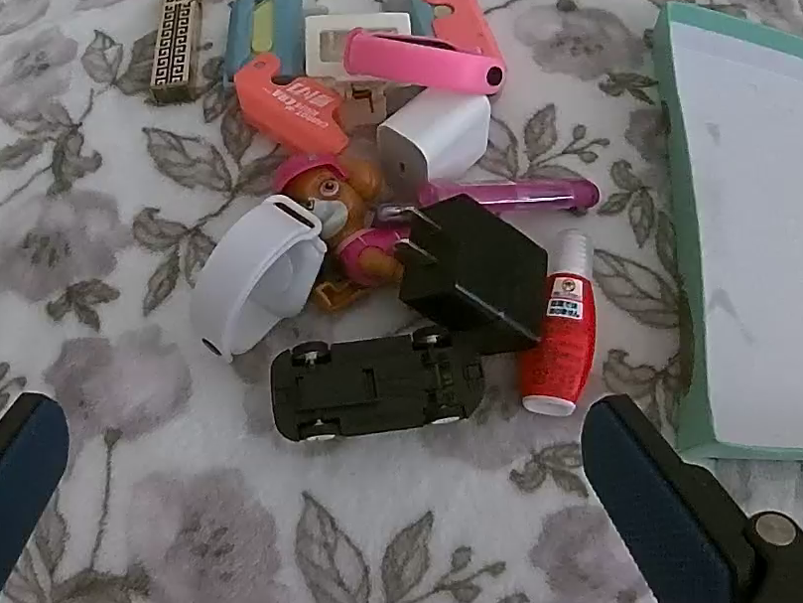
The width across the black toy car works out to 3.2 cm.
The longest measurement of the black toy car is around 7.4 cm.
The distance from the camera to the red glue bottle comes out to 20.4 cm.
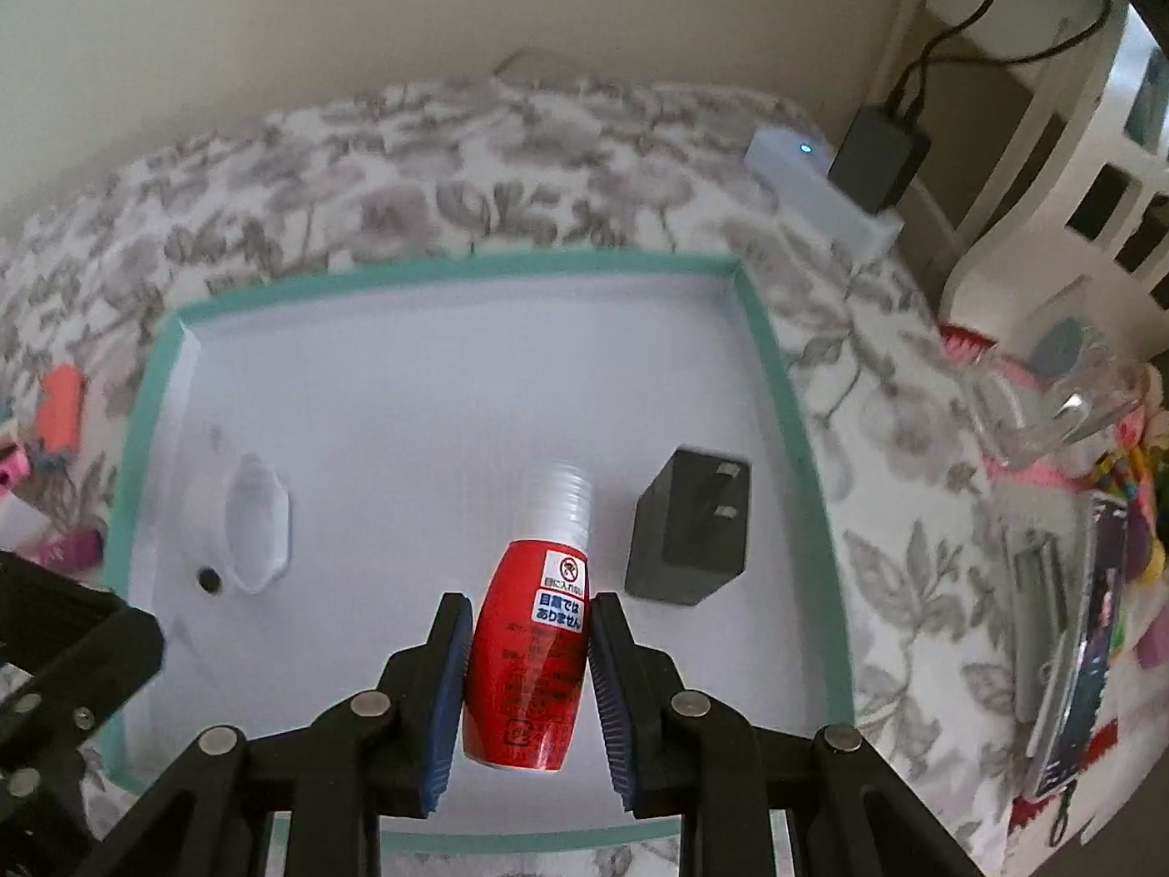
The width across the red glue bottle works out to 2.3 cm.
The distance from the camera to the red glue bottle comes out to 10.4 cm.
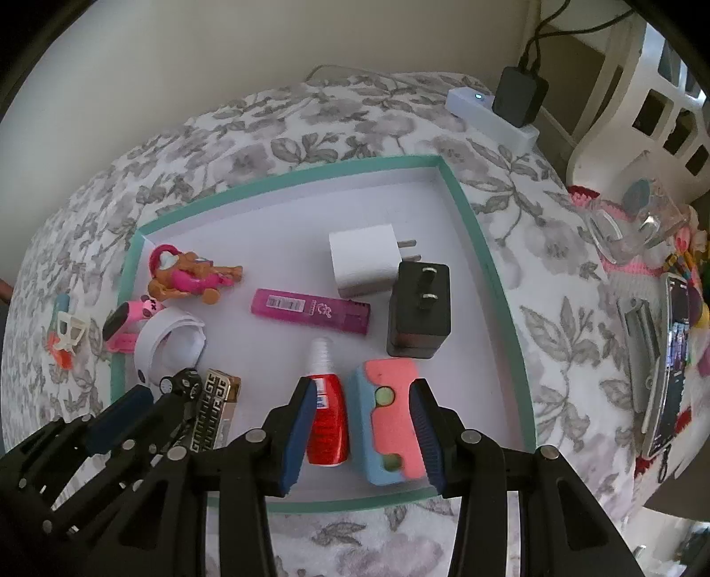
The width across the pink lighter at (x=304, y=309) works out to 1.8 cm.
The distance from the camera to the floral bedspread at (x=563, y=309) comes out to 17.1 cm.
